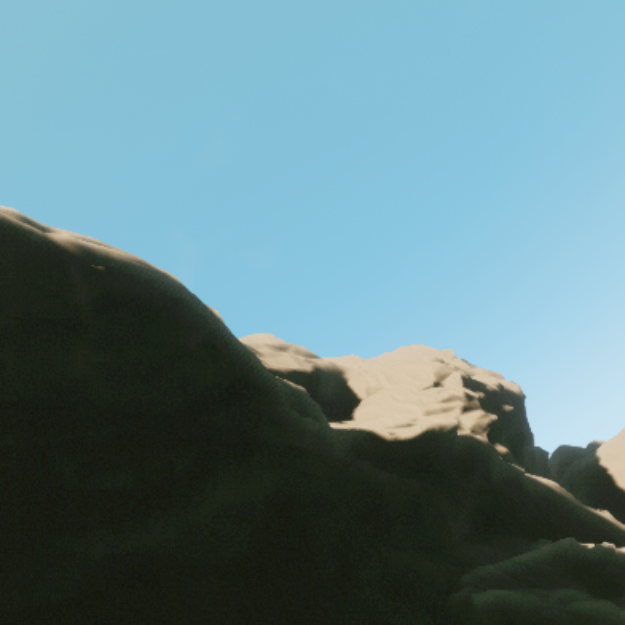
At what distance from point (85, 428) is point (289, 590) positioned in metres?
11.5

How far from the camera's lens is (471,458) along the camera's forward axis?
4002 centimetres

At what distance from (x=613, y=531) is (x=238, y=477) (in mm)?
35048

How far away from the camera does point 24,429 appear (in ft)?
61.3

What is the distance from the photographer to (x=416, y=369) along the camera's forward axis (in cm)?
6149

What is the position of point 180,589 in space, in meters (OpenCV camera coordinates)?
(-5.04, 10.63, 18.22)

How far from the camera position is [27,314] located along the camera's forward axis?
72.3 ft

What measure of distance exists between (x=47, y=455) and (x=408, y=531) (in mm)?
21824

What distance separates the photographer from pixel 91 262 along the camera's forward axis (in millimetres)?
26878

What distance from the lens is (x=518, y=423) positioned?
59962mm

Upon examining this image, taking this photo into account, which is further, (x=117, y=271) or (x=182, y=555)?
(x=117, y=271)

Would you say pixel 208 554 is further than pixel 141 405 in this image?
No

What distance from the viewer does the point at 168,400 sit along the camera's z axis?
25.4 meters

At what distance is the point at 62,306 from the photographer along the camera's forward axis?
2371cm

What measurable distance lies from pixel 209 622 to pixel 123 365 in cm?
1236

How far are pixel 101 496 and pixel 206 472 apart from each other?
4714 millimetres

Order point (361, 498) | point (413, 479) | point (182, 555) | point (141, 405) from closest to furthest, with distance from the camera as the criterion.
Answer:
point (182, 555)
point (141, 405)
point (361, 498)
point (413, 479)

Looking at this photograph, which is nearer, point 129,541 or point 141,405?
point 129,541

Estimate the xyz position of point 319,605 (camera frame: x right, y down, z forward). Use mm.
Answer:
(322, 12922, 21107)

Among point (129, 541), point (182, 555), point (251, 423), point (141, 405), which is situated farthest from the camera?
point (251, 423)

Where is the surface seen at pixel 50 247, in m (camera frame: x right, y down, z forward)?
(-13.20, -3.12, 25.64)

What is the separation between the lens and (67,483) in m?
18.4

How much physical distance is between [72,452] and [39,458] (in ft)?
4.44
